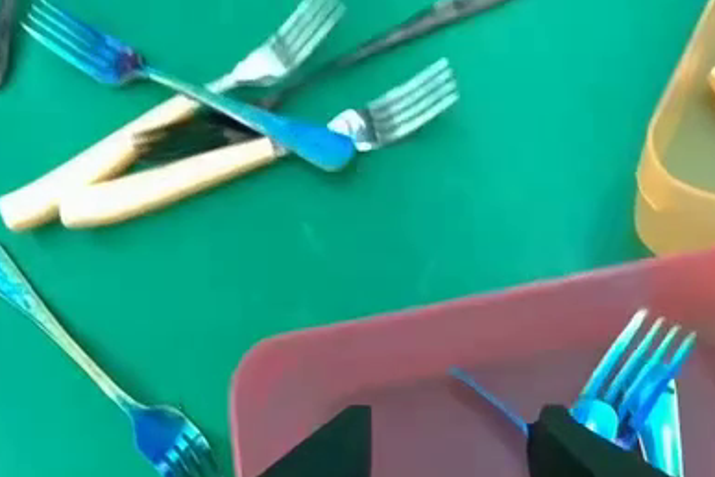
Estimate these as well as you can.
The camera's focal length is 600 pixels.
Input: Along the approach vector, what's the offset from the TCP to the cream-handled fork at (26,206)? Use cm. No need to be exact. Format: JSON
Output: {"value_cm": 21}
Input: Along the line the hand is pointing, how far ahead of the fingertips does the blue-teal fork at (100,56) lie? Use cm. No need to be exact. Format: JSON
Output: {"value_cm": 27}
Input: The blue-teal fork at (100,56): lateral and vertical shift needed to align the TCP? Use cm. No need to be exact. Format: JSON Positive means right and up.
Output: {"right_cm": -17, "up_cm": 8}
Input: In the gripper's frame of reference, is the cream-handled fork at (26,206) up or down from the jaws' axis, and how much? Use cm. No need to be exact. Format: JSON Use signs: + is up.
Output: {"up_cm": 1}
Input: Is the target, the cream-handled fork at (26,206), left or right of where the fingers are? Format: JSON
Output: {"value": "left"}
